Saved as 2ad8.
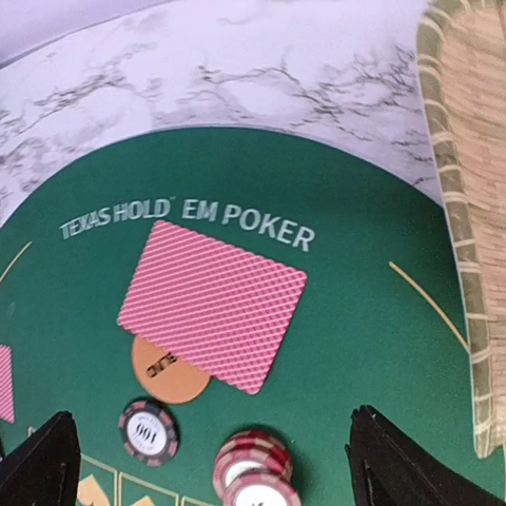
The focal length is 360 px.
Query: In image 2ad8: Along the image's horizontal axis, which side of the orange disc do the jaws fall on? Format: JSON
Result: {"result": "right"}
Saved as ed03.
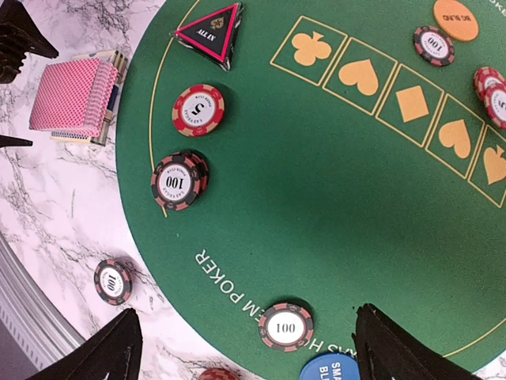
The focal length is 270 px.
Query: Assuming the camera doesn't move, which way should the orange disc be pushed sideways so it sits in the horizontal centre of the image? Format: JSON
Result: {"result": "left"}
